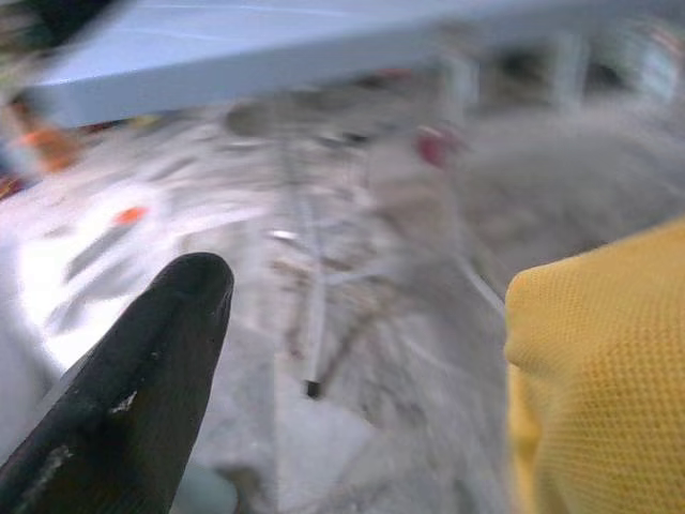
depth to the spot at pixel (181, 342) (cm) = 7.1
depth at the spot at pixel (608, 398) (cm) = 6.9
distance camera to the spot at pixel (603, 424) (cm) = 6.9
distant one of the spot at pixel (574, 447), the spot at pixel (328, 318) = spot at pixel (328, 318)
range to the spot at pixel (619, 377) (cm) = 6.9
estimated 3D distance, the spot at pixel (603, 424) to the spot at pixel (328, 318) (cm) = 96.5
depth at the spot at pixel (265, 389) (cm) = 91.3
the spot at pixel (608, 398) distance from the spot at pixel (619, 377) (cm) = 0.4
